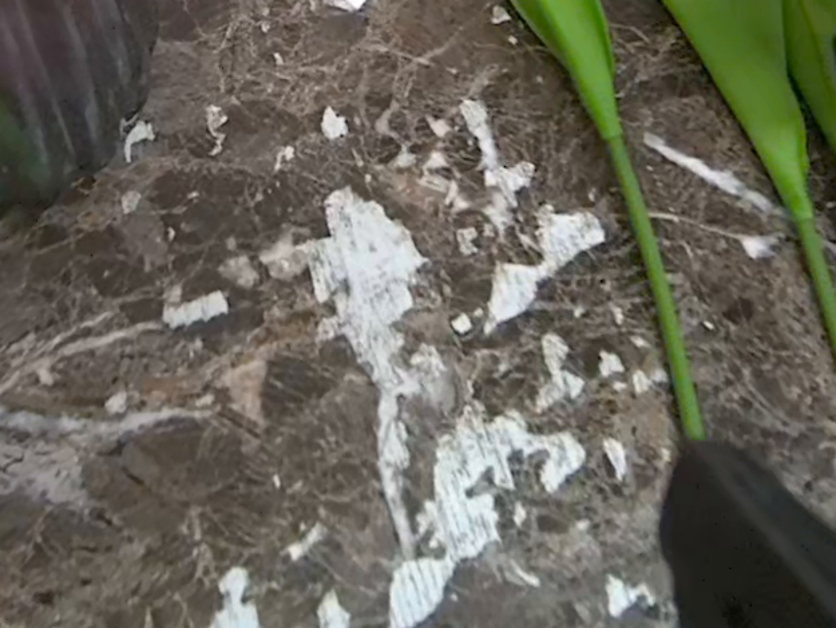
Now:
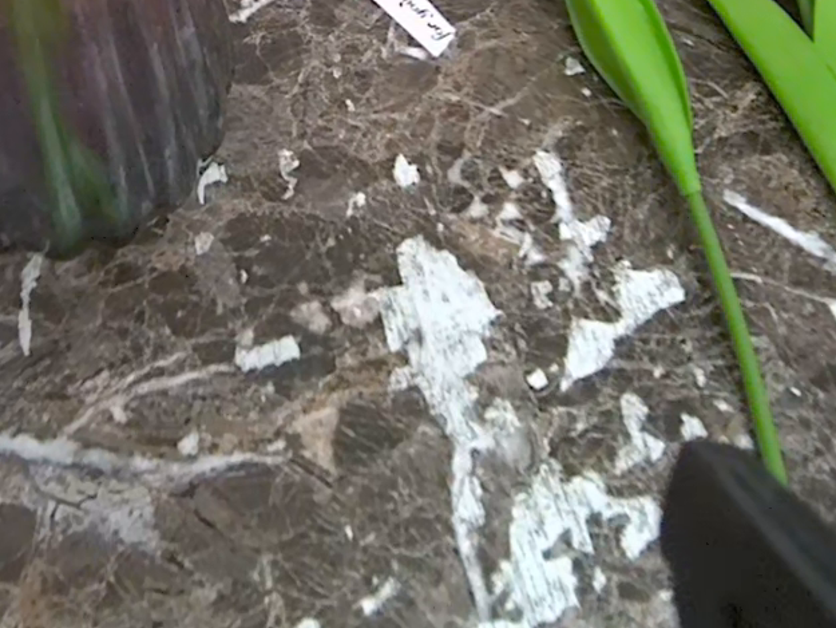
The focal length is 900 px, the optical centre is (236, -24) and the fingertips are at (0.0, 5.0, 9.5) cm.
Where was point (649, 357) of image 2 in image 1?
[569, 297]
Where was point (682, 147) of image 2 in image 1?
[604, 93]
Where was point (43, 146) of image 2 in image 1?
out of view
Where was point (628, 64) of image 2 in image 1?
[551, 13]
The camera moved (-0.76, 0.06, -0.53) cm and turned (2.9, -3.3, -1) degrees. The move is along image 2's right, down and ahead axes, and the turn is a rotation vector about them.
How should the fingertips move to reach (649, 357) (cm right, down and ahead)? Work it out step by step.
In image 1: (569, 297)
Lens distortion: small
Corrected for the turn = (569, 297) rotated by (-2.9, 3.3, 1) degrees = (630, 364)
Disparity in x = 630 - 649 = -19 px
Pixels from centre = 630 - 236 = 394 px
Depth = (focal length * move right - pixels from centre * move ahead) / disparity = (900 * (-0.76) - 394 * (-0.53)) / (-19) = (-684 - (-208.82)) / (-19) = -475.18 / (-19) = 25.0 cm
Right of the camera ≈ 11.5 cm
Down from the camera ≈ 9.9 cm
From the fingertips = (right, down, depth) - fingertips = (11.5, 9.9, 25.0) - (0.0, 5.0, 9.5) = (11.5, 4.9, 15.5) cm
If I closed now, would that point be between the fingertips? no
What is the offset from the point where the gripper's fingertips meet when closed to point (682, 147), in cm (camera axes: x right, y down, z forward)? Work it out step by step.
In image 1: (604, 93)
Lens distortion: small, but non-square pixels can throw off triangulation
Depth ≈ 27.8 cm
Right of the camera ≈ 13.9 cm
Down from the camera ≈ 5.0 cm
From the fingertips = (right, down, depth) - fingertips = (13.9, 5.0, 27.8) - (0.0, 5.0, 9.5) = (13.9, 0.0, 18.3) cm
If I closed now, would that point be between the fingertips? no
